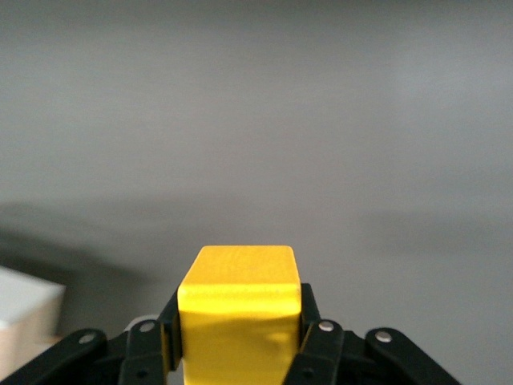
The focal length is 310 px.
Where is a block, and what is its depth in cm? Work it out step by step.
Position in the image: (239, 292)
Edges: (179, 315), (300, 315)
Size in pixels = 300 − 179 = 121 px
Actual size ≈ 5.0 cm
Distance from the camera = focal length × actual size ÷ size in pixels = 310 × 5.0 ÷ 121 = 12.8 cm
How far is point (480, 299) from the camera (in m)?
0.447
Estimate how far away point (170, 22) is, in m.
0.387
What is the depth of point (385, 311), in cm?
46.2
